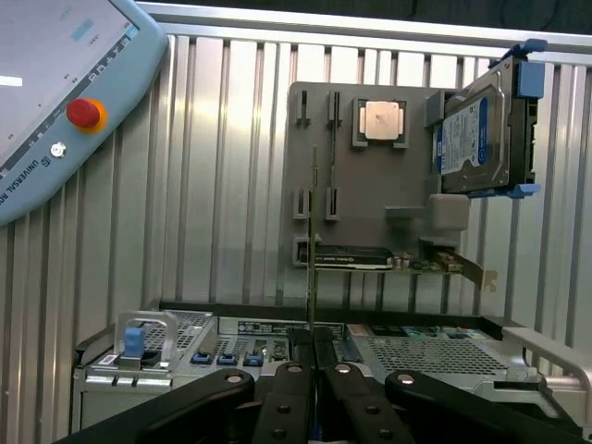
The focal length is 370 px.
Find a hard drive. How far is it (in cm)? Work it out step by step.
Pixel: (484, 139)
Endpoints: (481, 190), (492, 68)
Size in pixels = √((492 - 481)² + (190 - 68)²) = 122 px
Actual size ≈ 10.3 cm
Distance from the camera = focal length · actual size / size in pixels = 370 · 10.3 / 122 = 31.2 cm
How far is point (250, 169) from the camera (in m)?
0.428
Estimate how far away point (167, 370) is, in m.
0.269
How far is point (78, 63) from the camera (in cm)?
39.0
